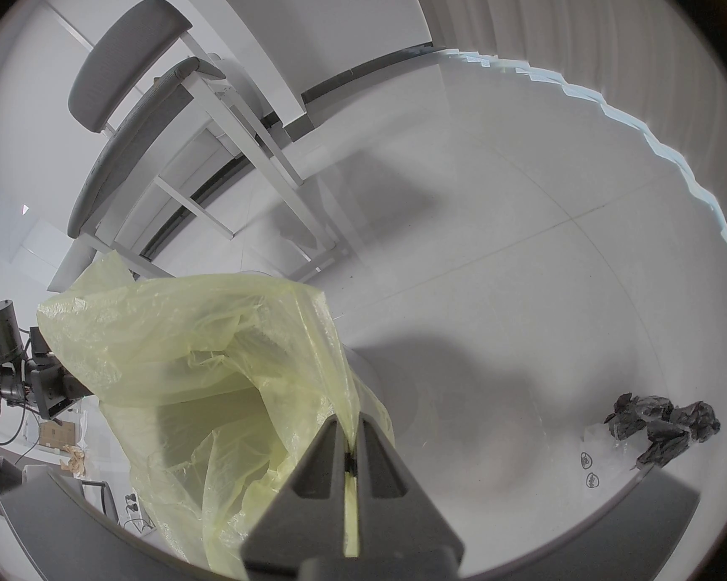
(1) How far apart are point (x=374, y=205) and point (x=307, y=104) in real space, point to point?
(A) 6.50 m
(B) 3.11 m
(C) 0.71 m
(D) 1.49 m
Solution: D
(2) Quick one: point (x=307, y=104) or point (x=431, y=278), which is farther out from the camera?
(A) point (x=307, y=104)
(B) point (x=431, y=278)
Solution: A
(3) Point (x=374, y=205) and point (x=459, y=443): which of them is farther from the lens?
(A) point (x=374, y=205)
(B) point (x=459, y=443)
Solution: A
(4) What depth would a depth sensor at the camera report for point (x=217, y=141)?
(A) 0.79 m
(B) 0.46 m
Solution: A
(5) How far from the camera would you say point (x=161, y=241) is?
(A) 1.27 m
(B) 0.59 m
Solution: A
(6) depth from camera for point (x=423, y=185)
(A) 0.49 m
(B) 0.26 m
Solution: A
